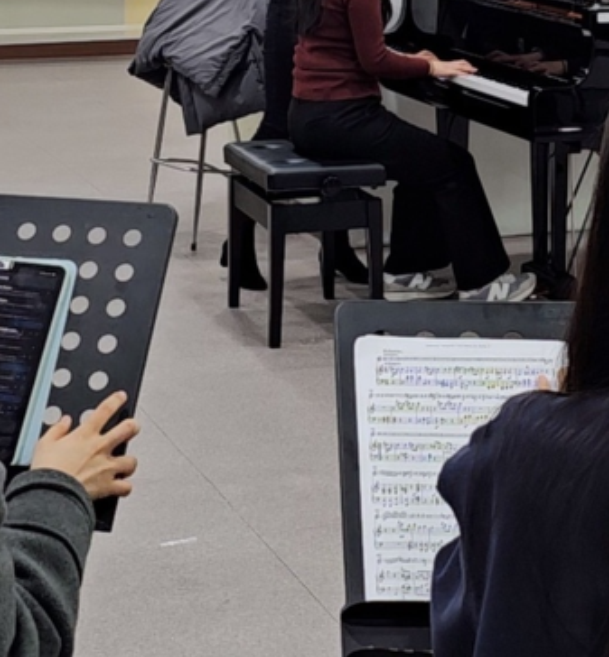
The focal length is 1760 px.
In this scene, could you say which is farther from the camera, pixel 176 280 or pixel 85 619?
pixel 176 280

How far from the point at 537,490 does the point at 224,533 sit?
2344mm

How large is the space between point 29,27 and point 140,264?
352 inches

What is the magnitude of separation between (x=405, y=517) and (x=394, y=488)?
28mm

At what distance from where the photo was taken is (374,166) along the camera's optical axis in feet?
15.7

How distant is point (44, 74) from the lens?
9.86m

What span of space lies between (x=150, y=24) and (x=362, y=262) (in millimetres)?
1088

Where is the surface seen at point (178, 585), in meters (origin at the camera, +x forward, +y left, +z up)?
(3.30, 0.23, -0.48)

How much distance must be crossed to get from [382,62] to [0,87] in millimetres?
4975

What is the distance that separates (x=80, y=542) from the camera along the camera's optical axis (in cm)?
153

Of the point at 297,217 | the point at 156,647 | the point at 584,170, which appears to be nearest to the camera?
the point at 156,647

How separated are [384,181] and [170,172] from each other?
2.38 meters

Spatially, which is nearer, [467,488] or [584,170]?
[467,488]

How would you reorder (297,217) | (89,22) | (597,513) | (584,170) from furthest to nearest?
(89,22), (584,170), (297,217), (597,513)

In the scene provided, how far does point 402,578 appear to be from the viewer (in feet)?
5.18

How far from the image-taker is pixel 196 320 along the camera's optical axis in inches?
199

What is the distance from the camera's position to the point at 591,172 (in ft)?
19.6

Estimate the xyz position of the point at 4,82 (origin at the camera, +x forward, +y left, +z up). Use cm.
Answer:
(959, 163, 134)

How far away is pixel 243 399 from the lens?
4363 mm

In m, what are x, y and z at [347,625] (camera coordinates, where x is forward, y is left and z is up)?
(1.57, -0.04, -0.26)

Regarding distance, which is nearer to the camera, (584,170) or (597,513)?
(597,513)

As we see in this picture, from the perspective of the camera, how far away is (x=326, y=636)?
10.1 feet

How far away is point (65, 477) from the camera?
1587mm
